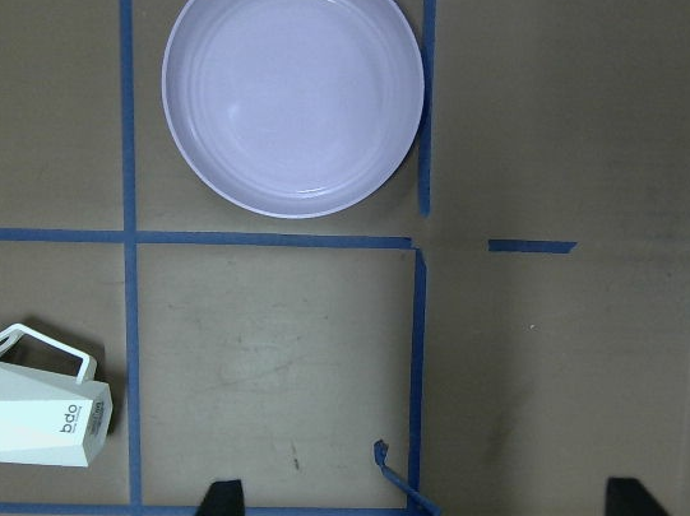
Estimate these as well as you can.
To center on the lettering at (66, 415), the arm must translate left.
The camera's distance to the lettering at (66, 415) comes out to 16.7 inches.
